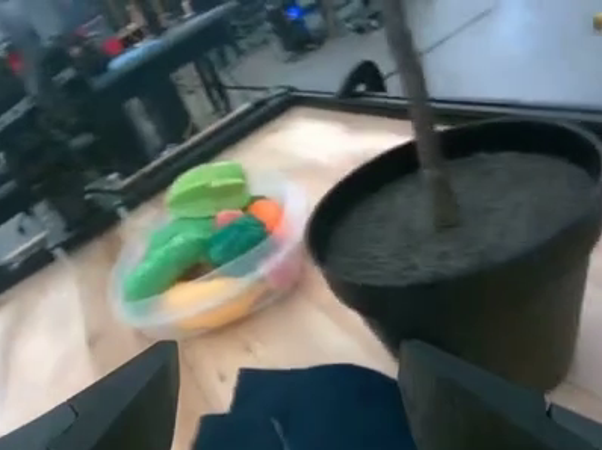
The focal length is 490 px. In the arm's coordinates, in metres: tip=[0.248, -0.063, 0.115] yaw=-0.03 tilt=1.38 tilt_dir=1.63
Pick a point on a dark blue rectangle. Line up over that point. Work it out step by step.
Dark blue rectangle: pixel (325, 416)
Spot straight below the gripper: below the picture
Offset right in the picture ≈ -0.023 m
Offset up in the picture ≈ 0.087 m
Picture right, in the arm's axes = (cos(yaw), sin(yaw)) = (cos(-0.03), sin(-0.03)) = (1.000, -0.030)
Picture up, in the arm's axes = (-sin(yaw), cos(yaw)) = (0.030, 1.000)
Move = offset right × picture right + offset up × picture up = -0.023 × (1.000, -0.030) + 0.087 × (0.030, 1.000) = (-0.020, 0.088) m
Goal = tip + move = (0.248, -0.063) + (-0.020, 0.088) = (0.228, 0.025) m
Length of the move = √((-0.020)² + 0.088²) = 0.090 m
Lined up to begin with (within 0.02 m)? 0.090 ≥ 0.02, so no
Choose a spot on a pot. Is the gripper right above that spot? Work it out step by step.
Pot: pixel (465, 277)
Spot straight below the gripper: below the picture
Offset right in the picture ≈ 0.051 m
Offset up in the picture ≈ 0.058 m
Picture right, in the arm's axes = (cos(yaw), sin(yaw)) = (cos(-0.03), sin(-0.03)) = (1.000, -0.030)
Picture up, in the arm's axes = (-sin(yaw), cos(yaw)) = (0.030, 1.000)
Move = offset right × picture right + offset up × picture up = 0.051 × (1.000, -0.030) + 0.058 × (0.030, 1.000) = (0.053, 0.056) m
Goal = tip + move = (0.248, -0.063) + (0.053, 0.056) = (0.301, -0.007) m
Length of the move = √(0.053² + 0.056²) = 0.077 m
Lined up (within 0.02 m)? 0.077 ≥ 0.02, so no
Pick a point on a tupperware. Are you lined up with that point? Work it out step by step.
Tupperware: pixel (280, 272)
Spot straight below the gripper: below the picture
Offset right in the picture ≈ -0.037 m
Offset up in the picture ≈ 0.222 m
Picture right, in the arm's axes = (cos(yaw), sin(yaw)) = (cos(-0.03), sin(-0.03)) = (1.000, -0.030)
Picture up, in the arm's axes = (-sin(yaw), cos(yaw)) = (0.030, 1.000)
Move = offset right × picture right + offset up × picture up = -0.037 × (1.000, -0.030) + 0.222 × (0.030, 1.000) = (-0.030, 0.223) m
Goal = tip + move = (0.248, -0.063) + (-0.030, 0.223) = (0.218, 0.160) m
Length of the move = √((-0.030)² + 0.223²) = 0.225 m
Lined up (within 0.02 m)? 0.225 ≥ 0.02, so no
